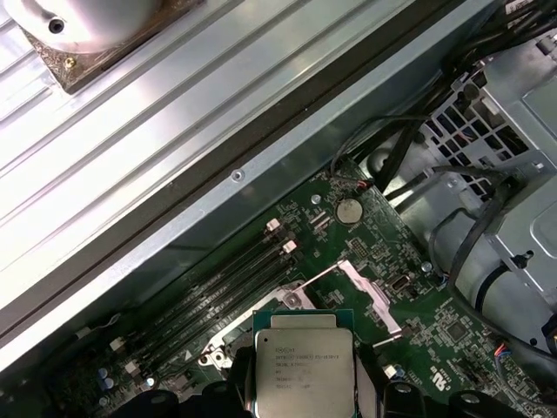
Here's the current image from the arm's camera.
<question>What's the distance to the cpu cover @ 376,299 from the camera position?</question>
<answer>0.220 metres.</answer>
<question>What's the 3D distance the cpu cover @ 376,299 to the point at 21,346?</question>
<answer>0.184 metres.</answer>
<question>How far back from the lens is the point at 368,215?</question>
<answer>0.275 metres.</answer>
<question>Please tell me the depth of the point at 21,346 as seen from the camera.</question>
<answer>0.126 metres.</answer>
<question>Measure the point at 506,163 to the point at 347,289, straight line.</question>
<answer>0.140 metres.</answer>
